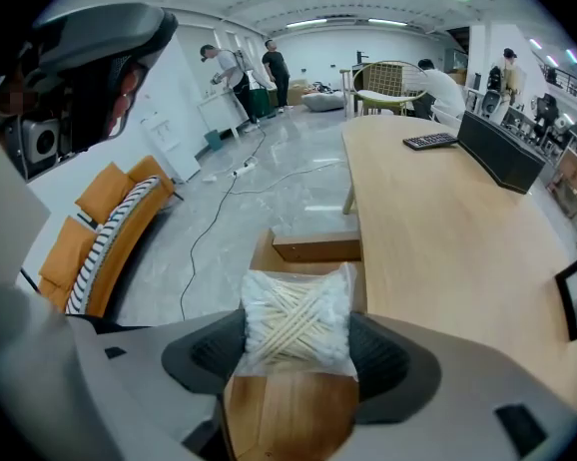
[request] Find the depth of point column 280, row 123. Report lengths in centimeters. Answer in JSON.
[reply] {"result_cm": 222.6}
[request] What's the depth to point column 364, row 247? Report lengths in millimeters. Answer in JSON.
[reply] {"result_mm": 145}
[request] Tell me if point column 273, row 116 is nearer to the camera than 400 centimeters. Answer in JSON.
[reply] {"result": true}
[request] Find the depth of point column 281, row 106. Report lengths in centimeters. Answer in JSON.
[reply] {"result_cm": 338.5}
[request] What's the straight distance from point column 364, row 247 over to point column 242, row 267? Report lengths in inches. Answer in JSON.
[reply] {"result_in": 26.5}
